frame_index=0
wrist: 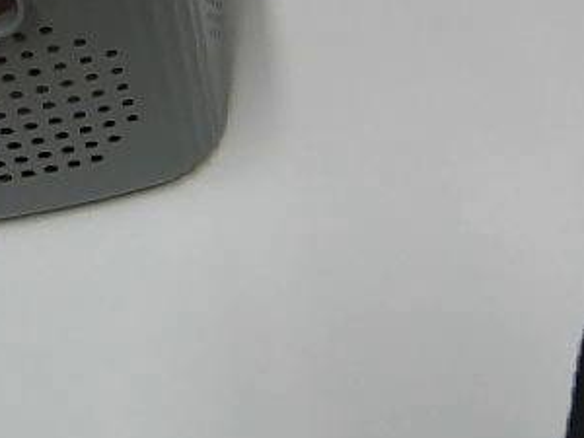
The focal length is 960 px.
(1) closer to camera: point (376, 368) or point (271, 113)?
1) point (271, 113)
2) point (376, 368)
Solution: 2
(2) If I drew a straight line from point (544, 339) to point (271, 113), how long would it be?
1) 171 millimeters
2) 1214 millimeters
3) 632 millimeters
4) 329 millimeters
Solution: 1
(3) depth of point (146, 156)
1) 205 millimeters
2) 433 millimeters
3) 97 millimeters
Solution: 2
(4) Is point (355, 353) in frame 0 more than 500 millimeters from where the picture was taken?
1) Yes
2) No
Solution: 2
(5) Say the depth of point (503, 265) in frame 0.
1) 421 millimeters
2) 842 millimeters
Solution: 1
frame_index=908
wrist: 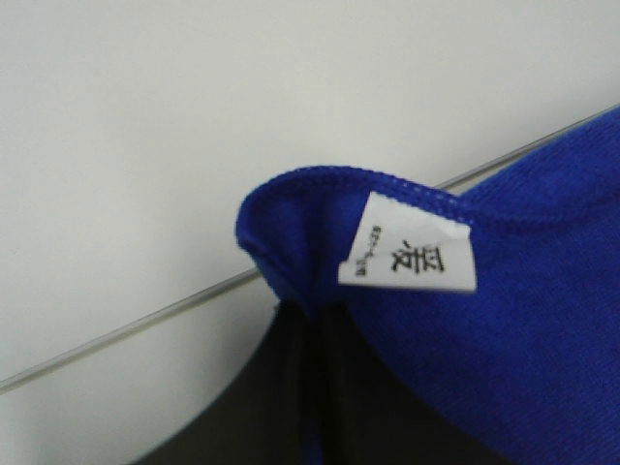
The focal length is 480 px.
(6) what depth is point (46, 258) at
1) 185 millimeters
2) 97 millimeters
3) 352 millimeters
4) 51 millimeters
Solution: 1
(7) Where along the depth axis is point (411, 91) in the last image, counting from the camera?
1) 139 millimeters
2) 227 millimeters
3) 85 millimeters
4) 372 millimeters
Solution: 2
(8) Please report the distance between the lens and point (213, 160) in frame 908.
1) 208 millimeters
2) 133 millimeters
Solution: 1
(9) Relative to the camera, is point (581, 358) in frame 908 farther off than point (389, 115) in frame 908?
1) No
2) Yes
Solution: 1
